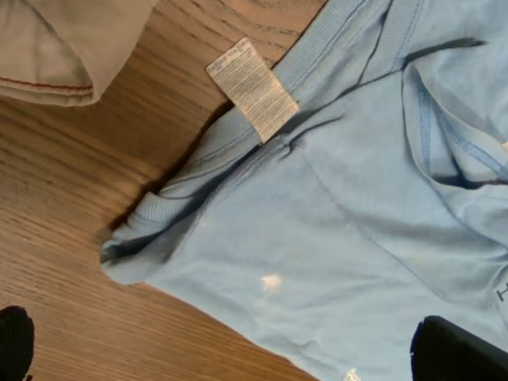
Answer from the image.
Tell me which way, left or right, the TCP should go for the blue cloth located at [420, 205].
Right.

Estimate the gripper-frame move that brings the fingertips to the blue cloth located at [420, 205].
12.4 centimetres to the right, 4.9 centimetres down, 15.2 centimetres forward.

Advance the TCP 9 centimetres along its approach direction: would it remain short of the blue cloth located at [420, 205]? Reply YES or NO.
YES.

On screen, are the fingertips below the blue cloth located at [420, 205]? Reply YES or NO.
YES.

